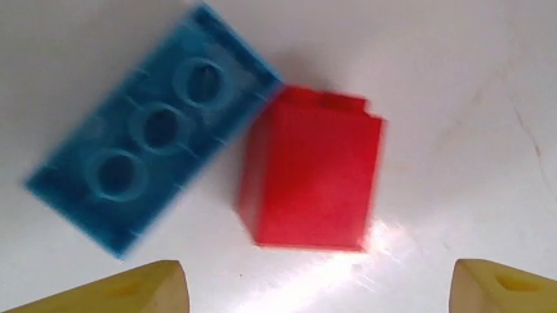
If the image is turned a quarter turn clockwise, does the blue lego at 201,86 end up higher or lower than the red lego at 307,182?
higher
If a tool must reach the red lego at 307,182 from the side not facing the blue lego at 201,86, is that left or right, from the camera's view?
right
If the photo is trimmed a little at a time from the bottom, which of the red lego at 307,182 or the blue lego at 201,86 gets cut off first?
the red lego
